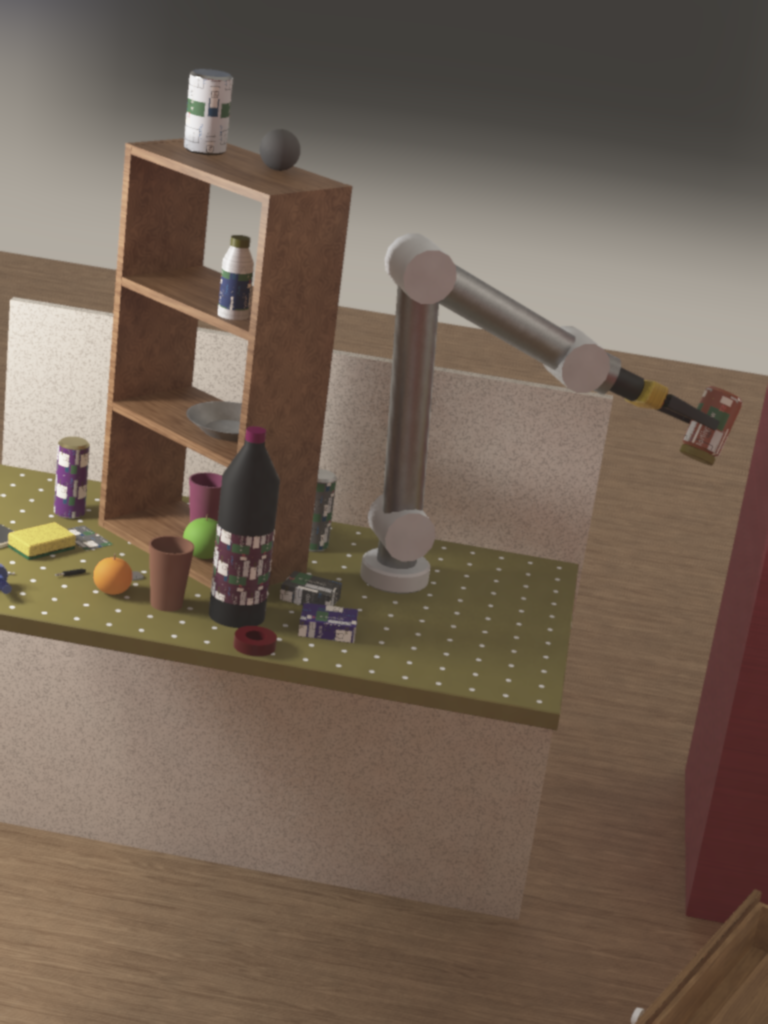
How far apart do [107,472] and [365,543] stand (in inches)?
18.15

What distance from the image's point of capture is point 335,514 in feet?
11.420

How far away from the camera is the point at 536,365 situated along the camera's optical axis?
7106 millimetres

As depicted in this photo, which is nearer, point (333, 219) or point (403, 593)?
point (333, 219)

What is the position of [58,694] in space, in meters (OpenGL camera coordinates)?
(-0.639, -0.358, -3.707)

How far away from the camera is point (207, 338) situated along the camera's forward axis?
3391 mm

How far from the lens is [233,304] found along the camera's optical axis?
287.8 centimetres

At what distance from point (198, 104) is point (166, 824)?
60.35 inches

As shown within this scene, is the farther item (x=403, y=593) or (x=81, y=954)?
(x=81, y=954)

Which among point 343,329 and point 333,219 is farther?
point 343,329

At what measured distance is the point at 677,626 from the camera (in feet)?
16.772

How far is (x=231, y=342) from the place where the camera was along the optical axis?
3.387m

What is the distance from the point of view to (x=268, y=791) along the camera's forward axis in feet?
12.200

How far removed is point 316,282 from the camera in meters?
2.889

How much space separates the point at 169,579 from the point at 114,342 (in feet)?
1.407

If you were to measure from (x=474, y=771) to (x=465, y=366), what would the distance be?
3.511 m

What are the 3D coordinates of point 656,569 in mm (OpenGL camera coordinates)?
(787, -166, -5455)
